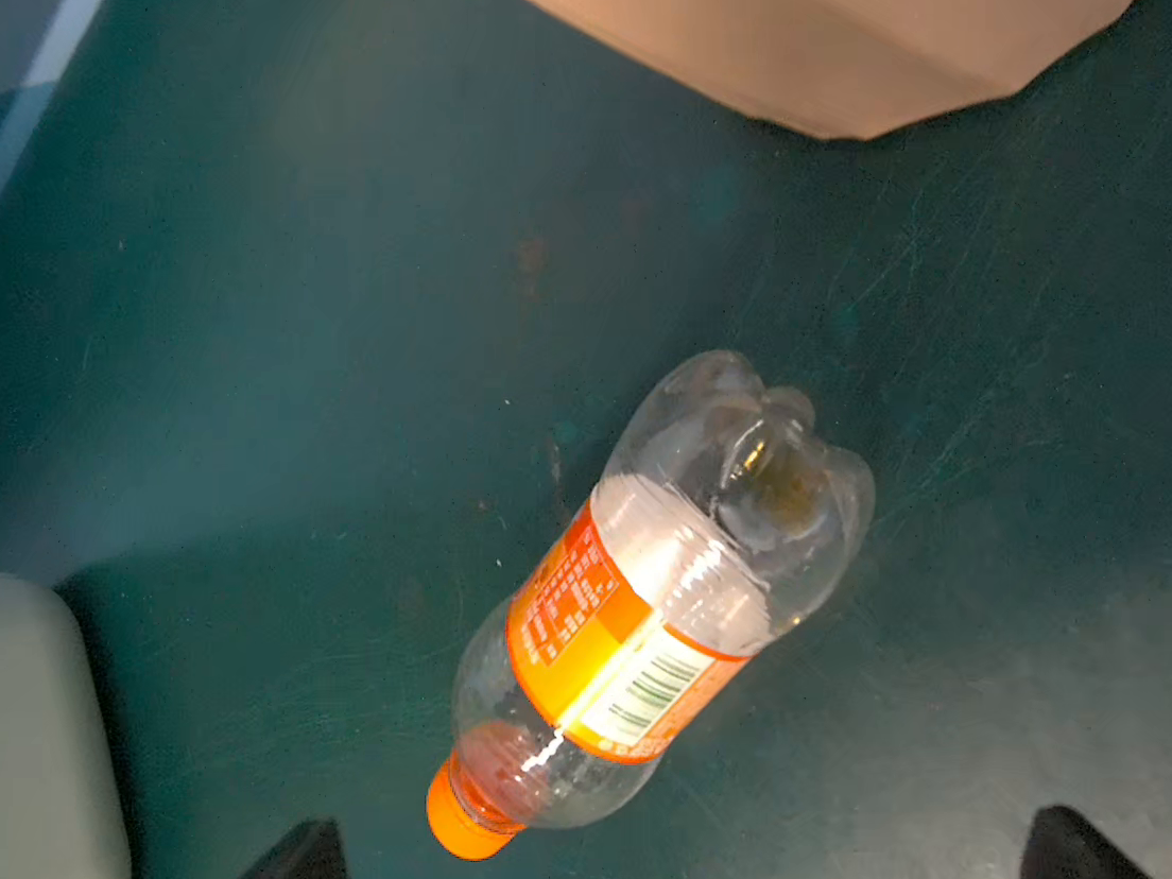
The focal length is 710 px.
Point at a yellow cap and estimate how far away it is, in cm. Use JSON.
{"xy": [466, 836], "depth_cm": 20.5}
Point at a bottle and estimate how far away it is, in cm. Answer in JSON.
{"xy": [713, 535], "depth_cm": 15.7}
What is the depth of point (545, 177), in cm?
24.6
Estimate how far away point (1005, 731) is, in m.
0.179
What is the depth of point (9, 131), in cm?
41.3
